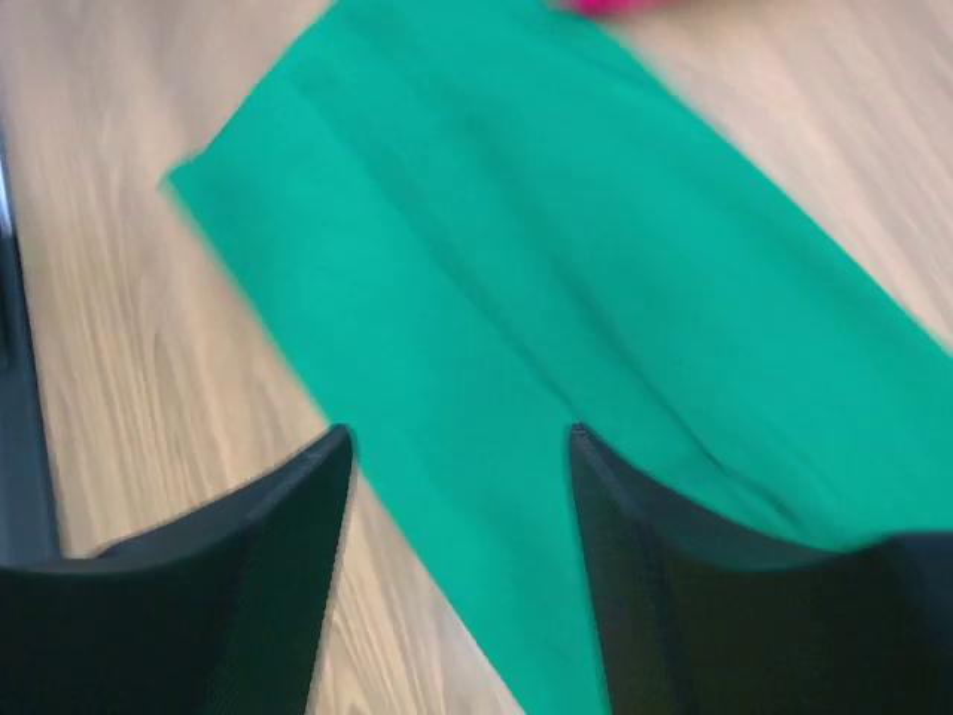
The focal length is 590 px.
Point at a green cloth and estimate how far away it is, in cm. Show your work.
Pixel: (487, 237)
Opposite edges: (362, 453), (768, 181)
Size in pixels = √((768 − 362)² + (453 − 181)²) = 489 px
Real size ≈ 24.6 cm
Distance = focal length × real size ÷ size in pixels = 590 × 24.6 ÷ 489 = 29.7 cm
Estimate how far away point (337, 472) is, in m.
0.135
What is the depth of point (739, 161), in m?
0.278
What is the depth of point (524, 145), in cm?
31.2
